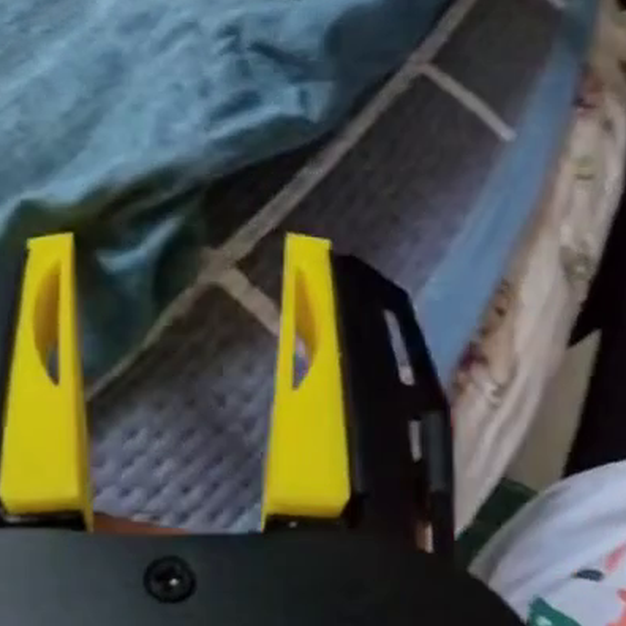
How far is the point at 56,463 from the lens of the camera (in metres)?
0.063

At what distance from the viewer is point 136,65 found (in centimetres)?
16.4

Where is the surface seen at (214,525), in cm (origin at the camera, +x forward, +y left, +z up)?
(16.9, 3.5, -8.7)

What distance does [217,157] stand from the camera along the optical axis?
15.6 centimetres

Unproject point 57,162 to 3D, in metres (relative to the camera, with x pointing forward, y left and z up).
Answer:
(0.152, 0.102, 0.061)

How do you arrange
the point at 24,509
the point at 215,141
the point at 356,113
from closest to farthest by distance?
the point at 24,509 < the point at 215,141 < the point at 356,113

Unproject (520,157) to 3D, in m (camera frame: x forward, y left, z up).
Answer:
(0.243, -0.126, 0.083)

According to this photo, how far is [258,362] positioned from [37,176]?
121 millimetres

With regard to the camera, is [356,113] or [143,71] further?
[356,113]

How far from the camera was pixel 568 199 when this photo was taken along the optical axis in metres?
0.264

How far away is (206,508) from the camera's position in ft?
0.557

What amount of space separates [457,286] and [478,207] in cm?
4.5

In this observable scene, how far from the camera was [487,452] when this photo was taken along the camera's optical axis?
9.05 inches

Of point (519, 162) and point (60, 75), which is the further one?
point (519, 162)

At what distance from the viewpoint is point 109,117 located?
15.8 centimetres

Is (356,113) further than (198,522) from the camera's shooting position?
Yes

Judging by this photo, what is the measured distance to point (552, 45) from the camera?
274 mm

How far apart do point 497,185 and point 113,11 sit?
22.0 cm

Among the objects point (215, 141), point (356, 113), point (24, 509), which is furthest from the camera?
point (356, 113)

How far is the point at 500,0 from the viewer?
0.264 meters

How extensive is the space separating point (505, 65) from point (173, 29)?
0.685 feet

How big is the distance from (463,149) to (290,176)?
0.102m

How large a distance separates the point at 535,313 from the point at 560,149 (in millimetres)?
108
